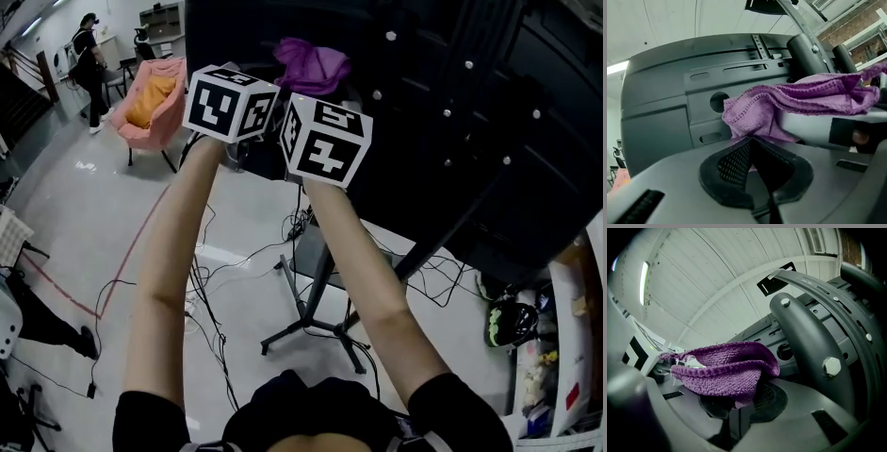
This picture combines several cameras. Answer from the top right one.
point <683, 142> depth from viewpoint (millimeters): 198
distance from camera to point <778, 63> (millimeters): 160
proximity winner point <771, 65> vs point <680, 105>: point <771, 65>
